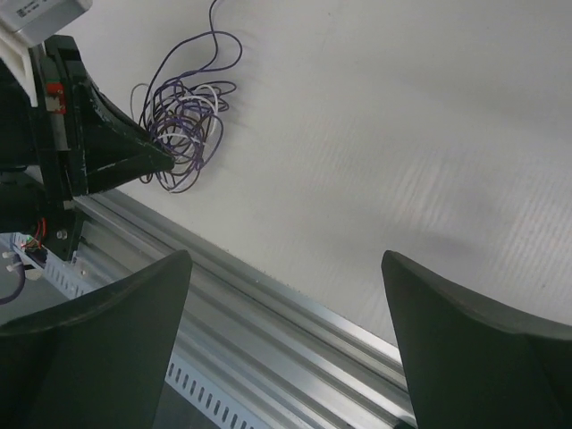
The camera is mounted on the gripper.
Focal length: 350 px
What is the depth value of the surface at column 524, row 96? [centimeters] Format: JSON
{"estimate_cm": 22.7}
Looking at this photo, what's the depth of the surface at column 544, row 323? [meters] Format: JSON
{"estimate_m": 0.074}
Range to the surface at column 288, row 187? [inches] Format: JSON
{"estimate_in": 11.9}
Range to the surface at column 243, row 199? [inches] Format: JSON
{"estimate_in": 12.8}
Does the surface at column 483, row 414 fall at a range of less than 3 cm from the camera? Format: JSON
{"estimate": false}
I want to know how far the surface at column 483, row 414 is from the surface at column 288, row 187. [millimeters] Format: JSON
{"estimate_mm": 242}
